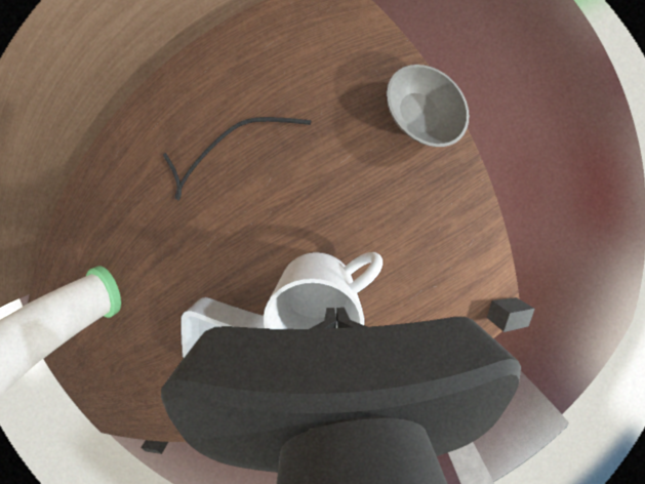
> The block at pixel (510, 314) from the mug at pixel (318, 296), distance? Use a full sentence.
Measured point to point, the block at pixel (510, 314) and the mug at pixel (318, 296) are 259 mm apart.
> Point (135, 263) vs the block at pixel (510, 314), which is nearer the lens? Use a full sentence.
Depth-wise, of point (135, 263) and the block at pixel (510, 314), the nearer is the block at pixel (510, 314).
> Please give distance of point (174, 65) from the bowl at pixel (428, 106). Tell me briefly.
Straight-line distance, point (174, 65) to the bowl at pixel (428, 106): 342 mm.
> please estimate depth for point (278, 110)
Use a full sentence.
Along the camera's viewing axis, point (278, 110) is 226 mm out.
> depth of the mug at pixel (318, 296)
Use a full sentence.
In camera coordinates, the mug at pixel (318, 296) has a depth of 263 mm.
> At what distance from the camera does the bowl at pixel (428, 106) appear? Use a full sentence.
The estimated depth of the bowl at pixel (428, 106) from the camera is 218 mm.
> How far back from the lens is point (140, 335)? Use a full sentence.
The camera's distance to point (140, 335) comes out to 288 mm.
